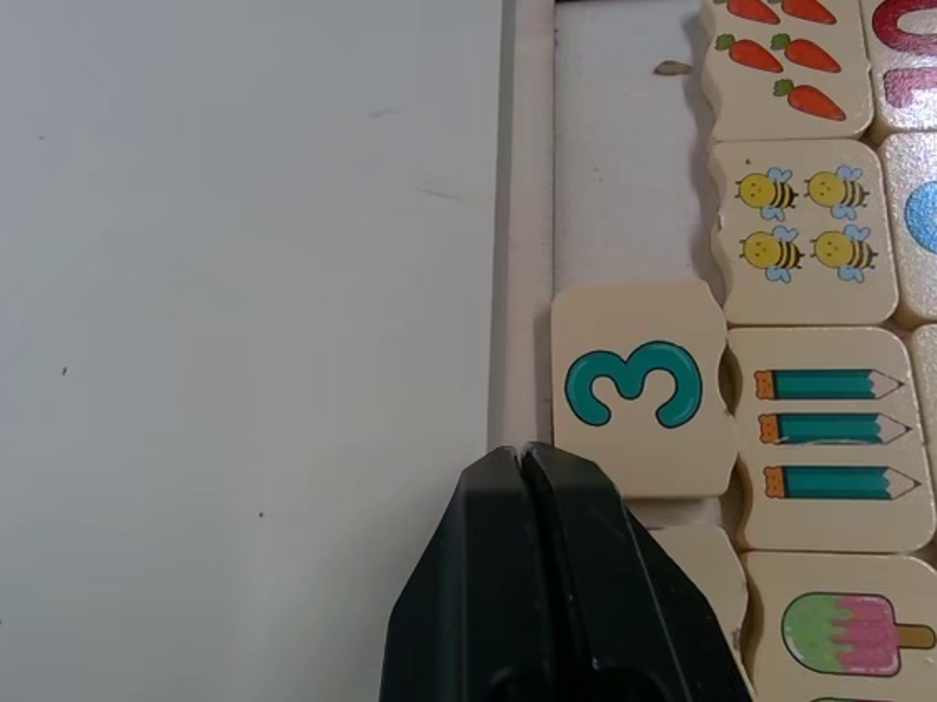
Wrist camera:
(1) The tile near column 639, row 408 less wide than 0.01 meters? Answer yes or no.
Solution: No.
